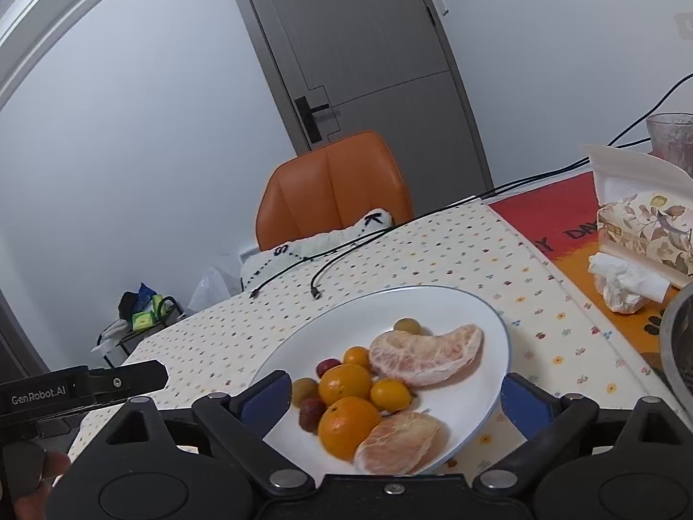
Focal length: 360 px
[request] Were the tan round fruit seen at (305,388) swapped with the tissue pack, would the tan round fruit seen at (305,388) move toward the left side of the frame?
(A) yes
(B) no
[reply] (B)
[request] Should a centred tool travel towards or away from the left side of the frame to grab the tissue pack?
(A) away from
(B) towards
[reply] (A)
[request] If the photo were a map with north at the top, would the tissue pack be north of the tan round fruit seen at (305,388)?
(A) yes
(B) no
[reply] (A)
[request] A caption banner slides in from one edge of the photo. From which edge, top or bottom, must it come to cover the tan round fruit seen at (305,388) before the tissue pack?
(A) bottom
(B) top
[reply] (A)
